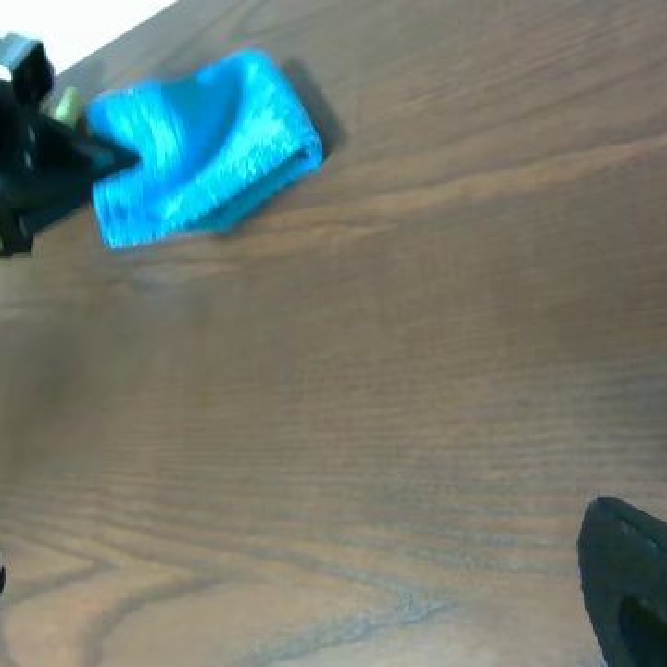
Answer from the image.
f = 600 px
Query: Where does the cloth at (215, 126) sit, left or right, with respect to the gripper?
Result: left
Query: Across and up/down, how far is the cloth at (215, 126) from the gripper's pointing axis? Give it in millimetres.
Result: 39 to the left, then 31 up
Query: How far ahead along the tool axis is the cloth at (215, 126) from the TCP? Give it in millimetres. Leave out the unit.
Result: 322
